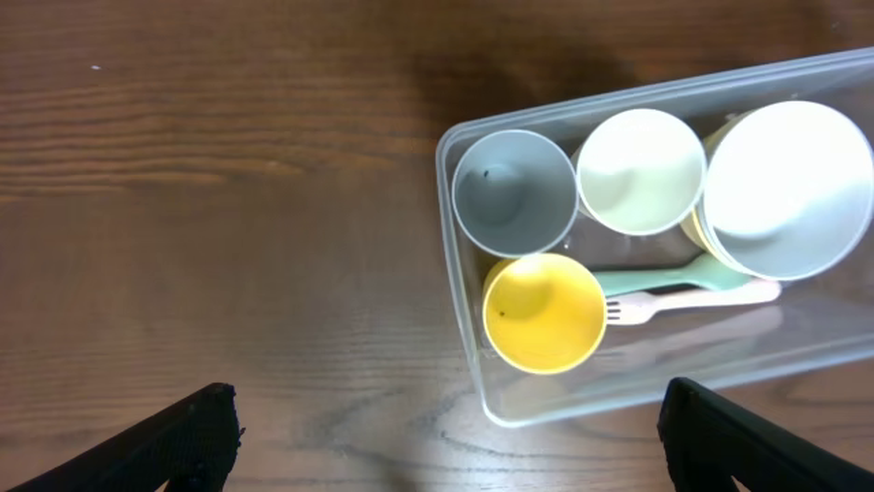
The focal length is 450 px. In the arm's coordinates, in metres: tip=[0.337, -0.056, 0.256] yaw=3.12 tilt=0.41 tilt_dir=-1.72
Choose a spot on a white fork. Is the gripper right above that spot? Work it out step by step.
White fork: at (632, 308)
Spot straight below the gripper: (422, 270)
Error right in the picture ≈ 0.172 m
Error up in the picture ≈ -0.029 m
Picture right, in the arm's axes = (cos(yaw), sin(yaw)) = (cos(3.12), sin(3.12)) = (-1.000, 0.022)
Picture up, in the arm's axes = (-sin(yaw), cos(yaw)) = (-0.022, -1.000)
Move = error right * picture right + error up * picture up = 0.172 * (-1.000, 0.022) + (-0.029) * (-0.022, -1.000) = (-0.171, 0.033) m
New position = tip + move = (0.337, -0.056) + (-0.171, 0.033) = (0.166, -0.023) m
Distance to move = sqrt((-0.171)^2 + 0.033^2) = 0.174 m
Lined up (within 0.02 m)? 0.174 >= 0.02, so no
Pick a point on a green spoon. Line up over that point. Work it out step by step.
Green spoon: at (705, 272)
Spot straight below the gripper: (422, 270)
Error right in the picture ≈ 0.229 m
Error up in the picture ≈ 0.000 m
Picture right, in the arm's axes = (cos(yaw), sin(yaw)) = (cos(3.12), sin(3.12)) = (-1.000, 0.022)
Picture up, in the arm's axes = (-sin(yaw), cos(yaw)) = (-0.022, -1.000)
Move = error right * picture right + error up * picture up = 0.229 * (-1.000, 0.022) + 0.000 * (-0.022, -1.000) = (-0.229, 0.005) m
New position = tip + move = (0.337, -0.056) + (-0.229, 0.005) = (0.108, -0.051) m
Distance to move = sqrt((-0.229)^2 + 0.005^2) = 0.229 m
Lined up already (within 0.02 m)? 0.229 >= 0.02, so no
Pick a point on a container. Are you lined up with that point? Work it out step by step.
Container: at (727, 347)
Spot straight below the gripper: (422, 270)
Error right in the picture ≈ 0.261 m
Error up in the picture ≈ -0.066 m
Picture right, in the arm's axes = (cos(yaw), sin(yaw)) = (cos(3.12), sin(3.12)) = (-1.000, 0.022)
Picture up, in the arm's axes = (-sin(yaw), cos(yaw)) = (-0.022, -1.000)
Move = error right * picture right + error up * picture up = 0.261 * (-1.000, 0.022) + (-0.066) * (-0.022, -1.000) = (-0.260, 0.072) m
New position = tip + move = (0.337, -0.056) + (-0.260, 0.072) = (0.077, 0.016) m
Distance to move = sqrt((-0.260)^2 + 0.072^2) = 0.270 m
Lined up (within 0.02 m)? 0.270 >= 0.02, so no
